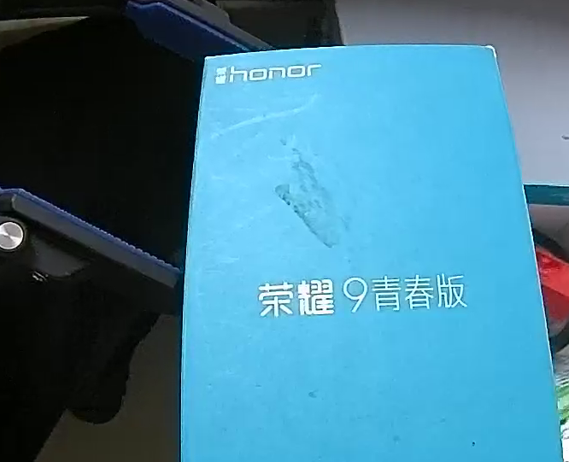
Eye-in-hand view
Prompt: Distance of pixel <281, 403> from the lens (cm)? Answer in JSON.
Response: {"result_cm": 12.5}

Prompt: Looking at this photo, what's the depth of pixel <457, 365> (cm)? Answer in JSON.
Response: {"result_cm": 12.5}

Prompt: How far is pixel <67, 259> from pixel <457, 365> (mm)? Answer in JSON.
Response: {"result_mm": 100}

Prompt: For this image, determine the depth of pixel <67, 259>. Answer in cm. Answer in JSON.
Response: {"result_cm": 15.9}

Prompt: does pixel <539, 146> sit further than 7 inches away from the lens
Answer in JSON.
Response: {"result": true}

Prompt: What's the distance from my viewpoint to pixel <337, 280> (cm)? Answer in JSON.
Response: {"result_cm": 13.5}

